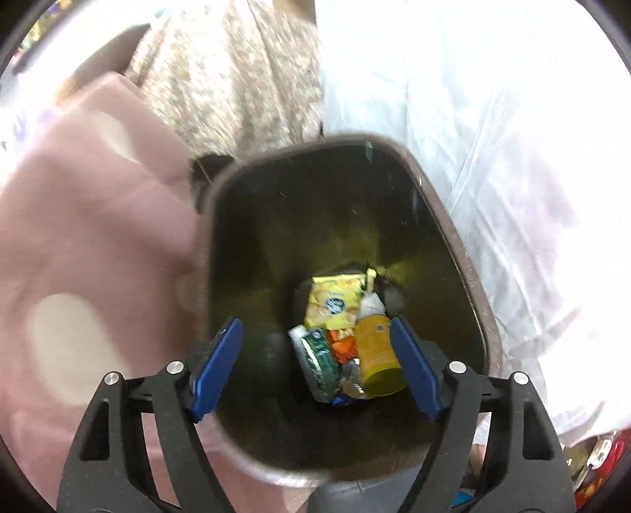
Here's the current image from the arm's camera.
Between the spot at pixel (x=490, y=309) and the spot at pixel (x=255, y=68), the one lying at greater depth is the spot at pixel (x=255, y=68).
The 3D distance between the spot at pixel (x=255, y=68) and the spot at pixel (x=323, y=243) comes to 52 cm.
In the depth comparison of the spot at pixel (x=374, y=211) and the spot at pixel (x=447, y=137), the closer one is the spot at pixel (x=447, y=137).
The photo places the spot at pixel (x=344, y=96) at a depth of 34 cm.
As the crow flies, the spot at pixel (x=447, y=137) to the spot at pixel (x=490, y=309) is 15 cm.
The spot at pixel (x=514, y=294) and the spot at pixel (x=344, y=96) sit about 37 cm from each other.
